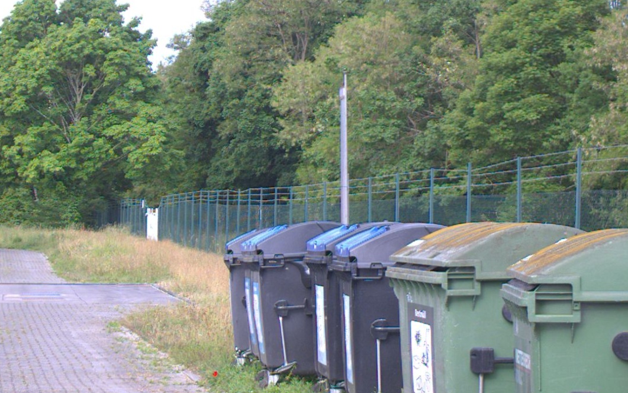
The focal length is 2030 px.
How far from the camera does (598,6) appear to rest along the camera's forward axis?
69041 millimetres

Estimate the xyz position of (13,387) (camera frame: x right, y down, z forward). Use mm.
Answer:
(-2764, 1742, 18550)

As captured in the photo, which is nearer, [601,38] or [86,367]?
[86,367]

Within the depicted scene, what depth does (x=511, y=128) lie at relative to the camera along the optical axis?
6880cm

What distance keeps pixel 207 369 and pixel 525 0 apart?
52757mm

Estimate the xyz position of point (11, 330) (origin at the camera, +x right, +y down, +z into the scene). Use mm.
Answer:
(-4352, 1918, 29047)

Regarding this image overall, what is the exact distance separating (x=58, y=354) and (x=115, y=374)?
9.19 feet

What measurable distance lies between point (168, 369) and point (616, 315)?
14317 millimetres

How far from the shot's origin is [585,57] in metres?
64.3

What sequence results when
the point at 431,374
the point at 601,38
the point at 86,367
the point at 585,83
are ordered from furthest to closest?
the point at 601,38 → the point at 585,83 → the point at 86,367 → the point at 431,374

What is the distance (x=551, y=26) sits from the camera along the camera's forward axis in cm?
6868

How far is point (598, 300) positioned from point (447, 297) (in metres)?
2.91

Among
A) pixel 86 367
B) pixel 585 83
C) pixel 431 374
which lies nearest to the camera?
pixel 431 374

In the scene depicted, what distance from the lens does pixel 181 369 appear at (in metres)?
21.5

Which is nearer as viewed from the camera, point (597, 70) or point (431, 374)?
point (431, 374)

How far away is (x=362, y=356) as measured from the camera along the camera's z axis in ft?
47.9

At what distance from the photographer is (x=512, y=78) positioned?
2878 inches

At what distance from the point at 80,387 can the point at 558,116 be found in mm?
53320

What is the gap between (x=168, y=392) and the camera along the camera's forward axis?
18508 mm

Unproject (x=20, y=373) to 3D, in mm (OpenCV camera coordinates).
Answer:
(-2943, 1761, 20217)

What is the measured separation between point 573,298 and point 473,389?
263 centimetres

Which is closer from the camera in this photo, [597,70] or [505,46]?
[597,70]

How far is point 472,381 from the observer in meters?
10.3
